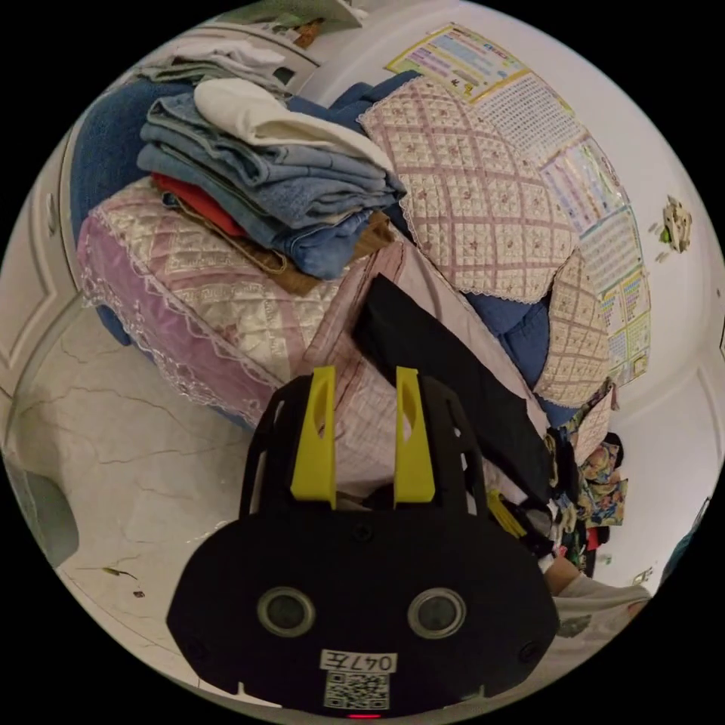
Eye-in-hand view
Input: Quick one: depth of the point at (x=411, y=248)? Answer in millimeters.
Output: 828 millimeters
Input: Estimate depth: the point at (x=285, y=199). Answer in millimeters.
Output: 170 millimeters
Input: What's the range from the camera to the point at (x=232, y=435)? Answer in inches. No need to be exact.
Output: 34 inches
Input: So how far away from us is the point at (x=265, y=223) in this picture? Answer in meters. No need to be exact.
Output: 0.22 meters
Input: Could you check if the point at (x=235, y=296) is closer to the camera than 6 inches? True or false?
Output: false
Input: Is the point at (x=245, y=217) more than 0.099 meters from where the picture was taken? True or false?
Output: true
